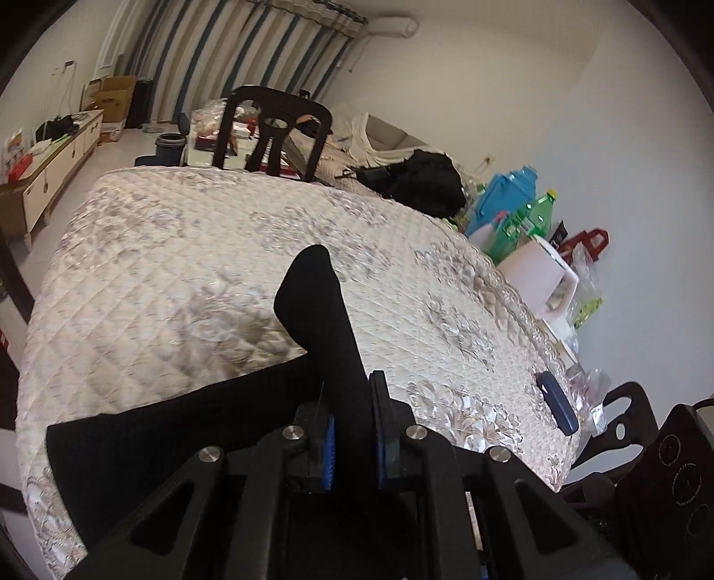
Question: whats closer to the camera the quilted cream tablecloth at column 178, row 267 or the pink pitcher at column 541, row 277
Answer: the quilted cream tablecloth

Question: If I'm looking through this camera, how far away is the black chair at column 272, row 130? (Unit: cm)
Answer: 75.0 cm

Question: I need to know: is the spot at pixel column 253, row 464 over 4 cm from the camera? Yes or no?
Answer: yes

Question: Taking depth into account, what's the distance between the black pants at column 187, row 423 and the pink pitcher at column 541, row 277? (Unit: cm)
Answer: 63.3 cm

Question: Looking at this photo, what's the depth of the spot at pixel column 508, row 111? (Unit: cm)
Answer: 159.0 cm

